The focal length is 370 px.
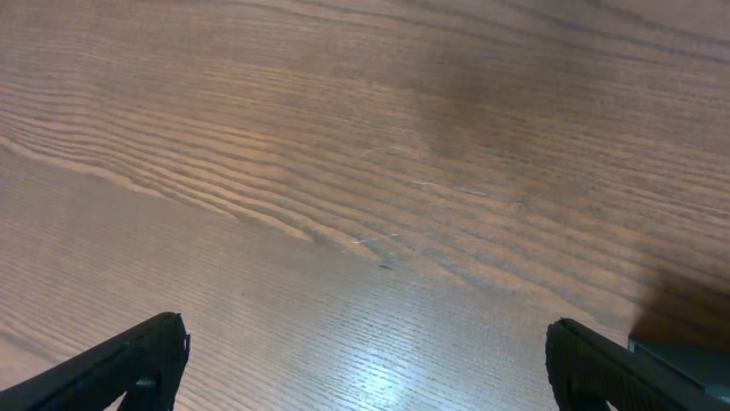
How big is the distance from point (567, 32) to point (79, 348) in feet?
1.74

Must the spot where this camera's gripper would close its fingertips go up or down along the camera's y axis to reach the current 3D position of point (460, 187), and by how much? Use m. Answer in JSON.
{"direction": "up", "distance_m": 0.049}

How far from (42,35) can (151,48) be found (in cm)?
15.6

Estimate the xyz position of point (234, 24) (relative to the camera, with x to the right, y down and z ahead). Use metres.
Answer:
(-0.131, -0.178, 0.360)

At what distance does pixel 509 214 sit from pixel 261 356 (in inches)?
9.41

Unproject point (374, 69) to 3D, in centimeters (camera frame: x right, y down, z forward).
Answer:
(0.6, -11.9, 32.0)

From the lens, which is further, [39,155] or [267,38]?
[39,155]

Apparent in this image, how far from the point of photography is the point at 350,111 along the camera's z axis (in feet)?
1.06

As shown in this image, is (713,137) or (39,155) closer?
(713,137)

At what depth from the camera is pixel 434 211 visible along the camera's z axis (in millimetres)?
297

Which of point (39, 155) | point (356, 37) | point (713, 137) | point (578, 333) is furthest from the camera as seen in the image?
point (39, 155)

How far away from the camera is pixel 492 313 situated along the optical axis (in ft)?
0.92

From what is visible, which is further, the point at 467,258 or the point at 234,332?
the point at 234,332

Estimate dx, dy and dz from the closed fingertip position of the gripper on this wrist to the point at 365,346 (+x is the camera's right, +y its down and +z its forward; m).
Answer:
(-0.001, 0.079, 0.204)

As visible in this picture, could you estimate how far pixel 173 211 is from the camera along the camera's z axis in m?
0.36

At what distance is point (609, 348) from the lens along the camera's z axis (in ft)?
0.25

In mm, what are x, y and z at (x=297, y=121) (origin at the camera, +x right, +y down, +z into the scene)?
(-64, -77, 334)

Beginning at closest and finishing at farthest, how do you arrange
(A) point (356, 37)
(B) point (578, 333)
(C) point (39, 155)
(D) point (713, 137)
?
1. (B) point (578, 333)
2. (D) point (713, 137)
3. (A) point (356, 37)
4. (C) point (39, 155)

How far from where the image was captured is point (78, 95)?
0.40 meters

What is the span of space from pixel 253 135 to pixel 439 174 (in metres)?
0.17

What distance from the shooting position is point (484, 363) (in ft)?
0.91

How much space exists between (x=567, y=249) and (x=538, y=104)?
11.2 cm

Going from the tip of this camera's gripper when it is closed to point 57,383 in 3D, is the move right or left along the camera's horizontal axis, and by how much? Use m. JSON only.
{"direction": "left", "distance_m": 0.050}

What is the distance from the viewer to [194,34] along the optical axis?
37.1cm

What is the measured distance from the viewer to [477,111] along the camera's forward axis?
0.970 feet

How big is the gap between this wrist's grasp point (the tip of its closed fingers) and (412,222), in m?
0.21
